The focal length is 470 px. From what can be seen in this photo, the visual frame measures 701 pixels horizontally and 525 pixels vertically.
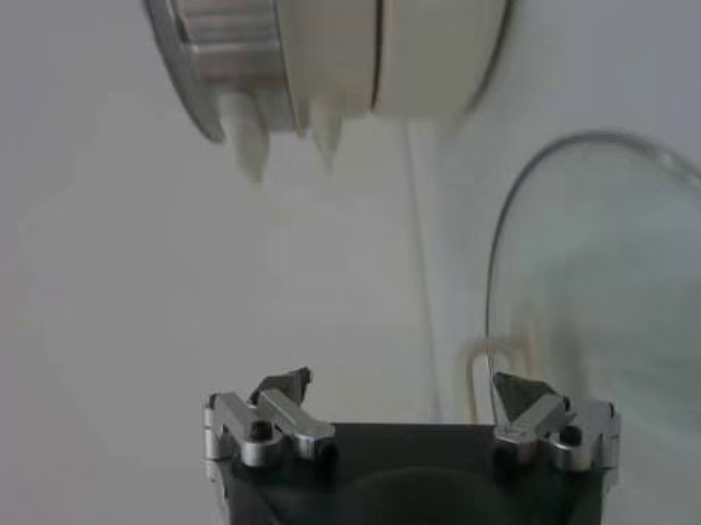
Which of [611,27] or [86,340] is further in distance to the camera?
[86,340]

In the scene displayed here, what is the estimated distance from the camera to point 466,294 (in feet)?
1.521

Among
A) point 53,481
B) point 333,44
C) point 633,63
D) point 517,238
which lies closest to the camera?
point 633,63

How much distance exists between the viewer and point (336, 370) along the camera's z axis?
2.102 feet

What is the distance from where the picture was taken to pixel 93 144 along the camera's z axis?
0.671 metres

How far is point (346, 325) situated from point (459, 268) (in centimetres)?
21.8

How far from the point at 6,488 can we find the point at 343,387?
17.42 inches

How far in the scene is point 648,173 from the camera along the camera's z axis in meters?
0.193

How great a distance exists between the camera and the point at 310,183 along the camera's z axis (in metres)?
0.671

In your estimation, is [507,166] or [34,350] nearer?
[507,166]

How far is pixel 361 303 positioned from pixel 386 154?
215 millimetres

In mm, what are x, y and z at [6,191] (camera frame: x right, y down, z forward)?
(-460, -95, 661)

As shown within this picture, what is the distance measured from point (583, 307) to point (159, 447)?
576 mm

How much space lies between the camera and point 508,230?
0.341m

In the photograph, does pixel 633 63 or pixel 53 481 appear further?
pixel 53 481

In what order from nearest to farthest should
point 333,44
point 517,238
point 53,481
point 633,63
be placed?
point 633,63 → point 333,44 → point 517,238 → point 53,481

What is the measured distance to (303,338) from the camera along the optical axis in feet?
2.117

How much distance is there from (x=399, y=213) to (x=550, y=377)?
397mm

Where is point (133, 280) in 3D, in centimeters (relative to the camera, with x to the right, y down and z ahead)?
(-29.0, 2.4, 65.3)

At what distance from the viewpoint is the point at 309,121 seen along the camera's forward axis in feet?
1.122

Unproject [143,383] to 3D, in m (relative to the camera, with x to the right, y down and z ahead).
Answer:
(-0.272, 0.159, 0.638)

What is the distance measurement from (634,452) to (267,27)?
30.4 cm

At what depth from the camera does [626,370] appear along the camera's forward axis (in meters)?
0.221
